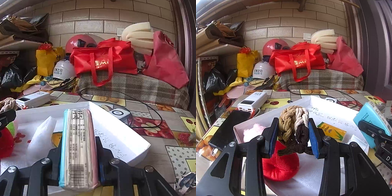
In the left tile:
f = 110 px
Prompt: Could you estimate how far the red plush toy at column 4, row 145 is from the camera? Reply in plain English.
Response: Somewhere near 13 centimeters.

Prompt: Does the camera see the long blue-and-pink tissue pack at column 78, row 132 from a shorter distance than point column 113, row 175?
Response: No

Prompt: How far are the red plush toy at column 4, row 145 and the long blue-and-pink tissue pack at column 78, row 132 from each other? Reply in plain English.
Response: Estimated: 15 centimeters.

